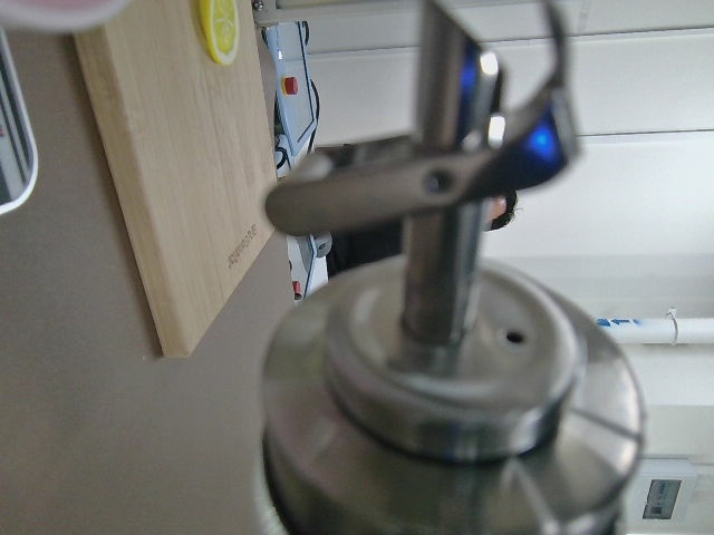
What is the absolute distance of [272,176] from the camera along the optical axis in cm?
49.9

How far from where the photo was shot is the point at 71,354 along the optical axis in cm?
23.6

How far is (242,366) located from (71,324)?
0.228 m

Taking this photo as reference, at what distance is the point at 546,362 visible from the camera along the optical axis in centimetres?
13.4

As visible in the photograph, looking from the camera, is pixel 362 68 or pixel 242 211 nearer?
pixel 242 211

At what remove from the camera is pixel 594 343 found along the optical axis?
150 millimetres

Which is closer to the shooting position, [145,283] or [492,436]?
[492,436]

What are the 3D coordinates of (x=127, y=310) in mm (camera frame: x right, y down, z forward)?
(-126, 24, 282)

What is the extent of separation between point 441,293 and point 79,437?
0.199 m

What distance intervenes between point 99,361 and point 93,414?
25 millimetres

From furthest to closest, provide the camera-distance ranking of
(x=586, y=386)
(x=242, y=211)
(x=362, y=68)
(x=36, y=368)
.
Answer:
(x=362, y=68) → (x=242, y=211) → (x=36, y=368) → (x=586, y=386)

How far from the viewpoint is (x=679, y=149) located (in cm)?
228.7

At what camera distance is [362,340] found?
14.5 cm

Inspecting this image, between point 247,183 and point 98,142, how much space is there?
173 millimetres

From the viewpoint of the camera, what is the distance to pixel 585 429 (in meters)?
0.131

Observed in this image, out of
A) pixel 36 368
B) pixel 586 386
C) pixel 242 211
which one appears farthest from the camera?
pixel 242 211

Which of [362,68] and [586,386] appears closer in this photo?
[586,386]

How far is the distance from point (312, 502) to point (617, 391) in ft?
0.279

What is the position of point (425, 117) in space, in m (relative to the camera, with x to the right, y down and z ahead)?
(0.016, -0.034, 0.119)

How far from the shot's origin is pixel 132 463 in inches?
11.16

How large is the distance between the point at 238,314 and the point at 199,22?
0.754 feet

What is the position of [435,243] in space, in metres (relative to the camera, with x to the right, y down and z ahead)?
(0.019, -0.006, 0.129)

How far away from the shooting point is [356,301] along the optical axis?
16.0 centimetres
